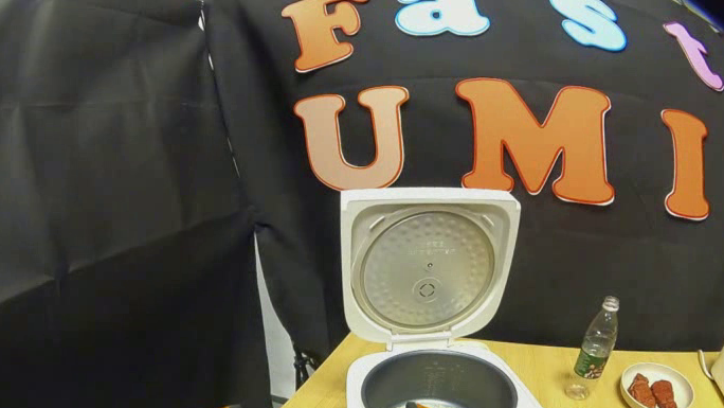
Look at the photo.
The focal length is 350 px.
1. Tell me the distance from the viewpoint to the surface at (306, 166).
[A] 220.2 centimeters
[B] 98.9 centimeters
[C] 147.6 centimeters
B
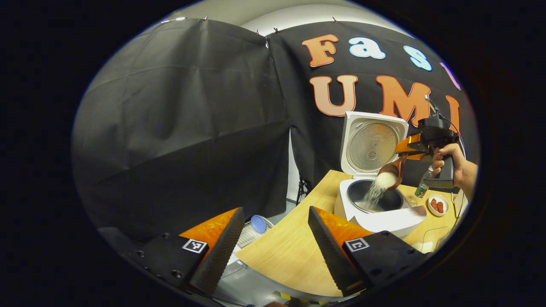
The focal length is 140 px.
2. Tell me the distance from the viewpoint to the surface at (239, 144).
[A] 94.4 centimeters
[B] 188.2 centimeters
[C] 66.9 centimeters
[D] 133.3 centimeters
C
